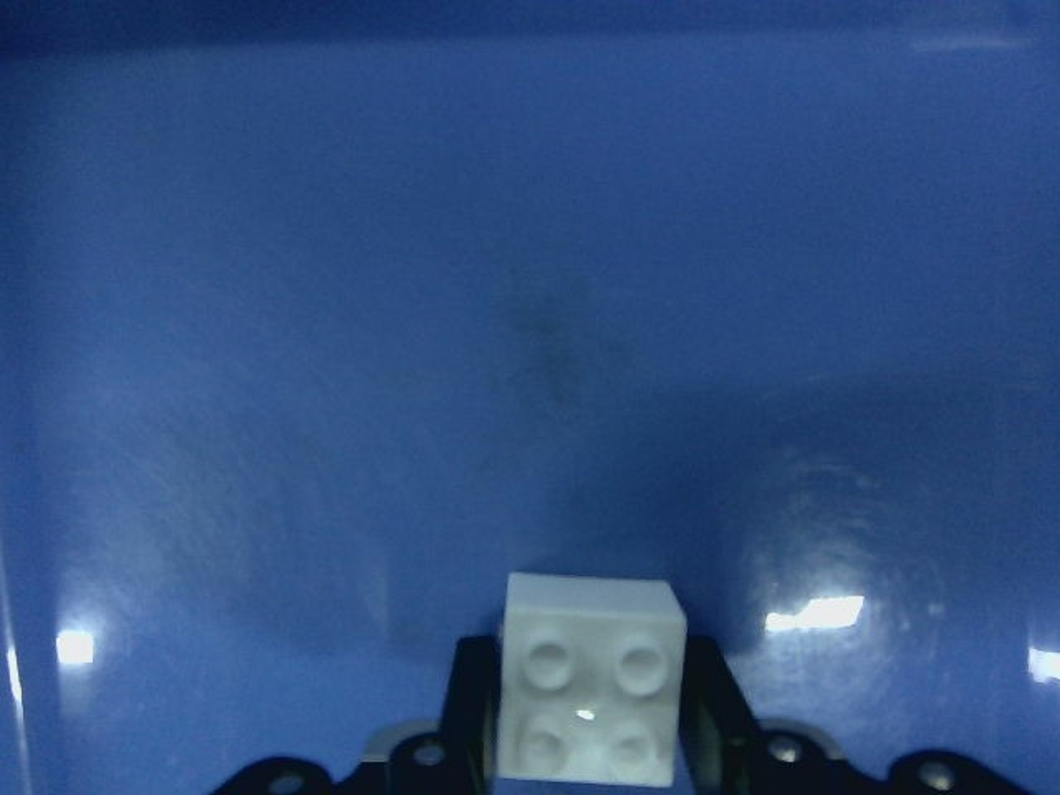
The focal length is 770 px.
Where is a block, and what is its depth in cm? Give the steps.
Location: (593, 646)
Edges: (502, 674), (680, 685)
Span in pixels = √((680 − 502)² + (685 − 674)²) = 178 px
Physical span ≈ 3.3 cm
Depth = focal length × physical span ÷ span in pixels = 770 × 3.3 ÷ 178 = 14.3 cm
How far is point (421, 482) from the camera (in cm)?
16.0
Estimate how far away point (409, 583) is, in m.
0.163
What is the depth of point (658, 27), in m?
0.150
